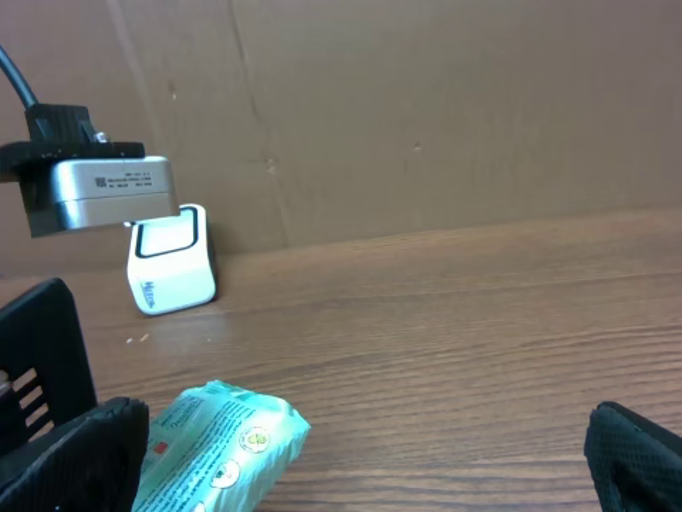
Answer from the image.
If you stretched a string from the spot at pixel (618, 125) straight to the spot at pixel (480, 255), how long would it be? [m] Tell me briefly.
About 0.234 m, straight-line.
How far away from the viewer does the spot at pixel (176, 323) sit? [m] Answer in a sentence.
The depth is 0.521 m.
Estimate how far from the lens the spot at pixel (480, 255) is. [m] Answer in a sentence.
The spot at pixel (480, 255) sits about 0.541 m away.
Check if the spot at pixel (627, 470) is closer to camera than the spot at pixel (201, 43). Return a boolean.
true
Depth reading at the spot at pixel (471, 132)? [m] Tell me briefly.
0.565 m.
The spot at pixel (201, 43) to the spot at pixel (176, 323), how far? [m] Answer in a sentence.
It comes to 0.329 m.
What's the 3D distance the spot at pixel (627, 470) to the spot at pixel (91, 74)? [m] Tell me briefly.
Roughly 0.678 m in a straight line.
